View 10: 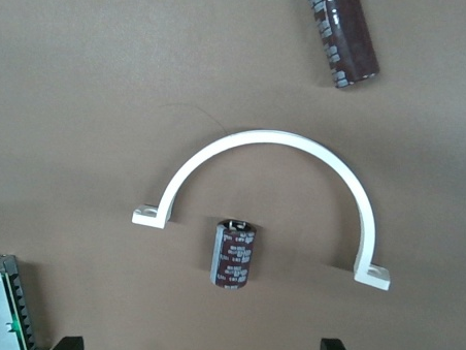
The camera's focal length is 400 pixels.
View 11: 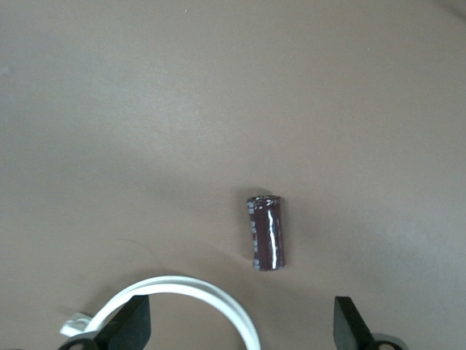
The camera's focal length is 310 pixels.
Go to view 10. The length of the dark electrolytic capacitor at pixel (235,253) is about five centimetres.
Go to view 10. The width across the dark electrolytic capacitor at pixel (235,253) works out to three centimetres.
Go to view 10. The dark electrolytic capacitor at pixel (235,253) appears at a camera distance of thirty centimetres.
